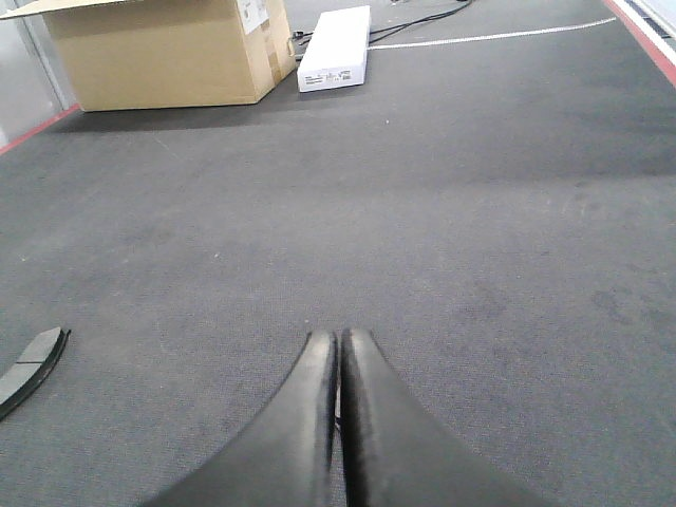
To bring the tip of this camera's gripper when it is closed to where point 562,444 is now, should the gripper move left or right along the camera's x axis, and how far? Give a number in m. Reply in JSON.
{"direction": "right", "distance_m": 0.159}

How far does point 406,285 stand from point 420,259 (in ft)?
0.154

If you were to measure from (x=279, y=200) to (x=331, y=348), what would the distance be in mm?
644

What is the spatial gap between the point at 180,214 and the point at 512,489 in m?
0.729

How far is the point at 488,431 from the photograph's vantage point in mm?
388

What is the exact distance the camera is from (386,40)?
1.378m

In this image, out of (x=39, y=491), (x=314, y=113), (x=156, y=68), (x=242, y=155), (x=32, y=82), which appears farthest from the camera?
(x=32, y=82)

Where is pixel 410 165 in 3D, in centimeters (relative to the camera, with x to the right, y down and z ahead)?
(10.8, -10.4, 76.7)

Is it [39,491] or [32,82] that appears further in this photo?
[32,82]

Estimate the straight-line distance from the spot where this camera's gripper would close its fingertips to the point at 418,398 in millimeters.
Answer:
324

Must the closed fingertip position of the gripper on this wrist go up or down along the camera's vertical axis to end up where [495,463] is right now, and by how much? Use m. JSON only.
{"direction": "down", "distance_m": 0.128}

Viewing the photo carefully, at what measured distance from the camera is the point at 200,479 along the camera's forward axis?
64 millimetres

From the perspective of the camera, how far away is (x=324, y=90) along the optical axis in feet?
3.677

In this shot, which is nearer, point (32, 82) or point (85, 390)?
point (85, 390)

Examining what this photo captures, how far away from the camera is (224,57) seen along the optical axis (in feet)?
3.509

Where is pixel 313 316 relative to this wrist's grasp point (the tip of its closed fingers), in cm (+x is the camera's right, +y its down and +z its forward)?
(-2.4, 5.0, 40.2)

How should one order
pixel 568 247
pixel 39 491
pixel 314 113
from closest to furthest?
pixel 39 491 < pixel 568 247 < pixel 314 113

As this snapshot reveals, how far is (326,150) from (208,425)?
0.525 meters

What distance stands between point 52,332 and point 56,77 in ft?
3.248

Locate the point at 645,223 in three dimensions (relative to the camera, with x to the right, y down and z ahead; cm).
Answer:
(33.2, -1.4, 56.6)

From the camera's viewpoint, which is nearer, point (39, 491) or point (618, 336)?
point (39, 491)

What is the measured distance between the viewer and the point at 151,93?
3.823ft

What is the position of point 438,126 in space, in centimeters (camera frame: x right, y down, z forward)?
(16.9, -18.3, 86.7)

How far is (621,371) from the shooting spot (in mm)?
414

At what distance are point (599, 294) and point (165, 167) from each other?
700mm

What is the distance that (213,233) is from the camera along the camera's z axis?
68.7 centimetres

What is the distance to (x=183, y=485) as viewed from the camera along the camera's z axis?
6.1cm
